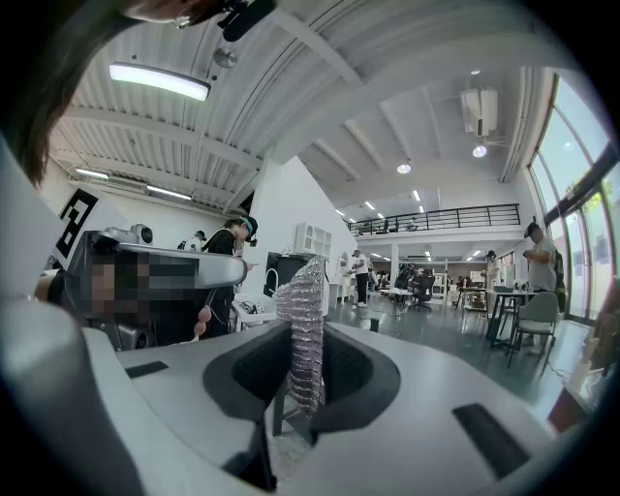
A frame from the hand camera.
Which one is less deep in the scene, the spot at pixel 362,321 or the spot at pixel 395,220?
the spot at pixel 362,321
Which one is less deep in the scene, the spot at pixel 295,218 or the spot at pixel 271,315?
the spot at pixel 271,315
Which one is less deep in the scene, the spot at pixel 202,178 or the spot at pixel 387,139?
the spot at pixel 202,178
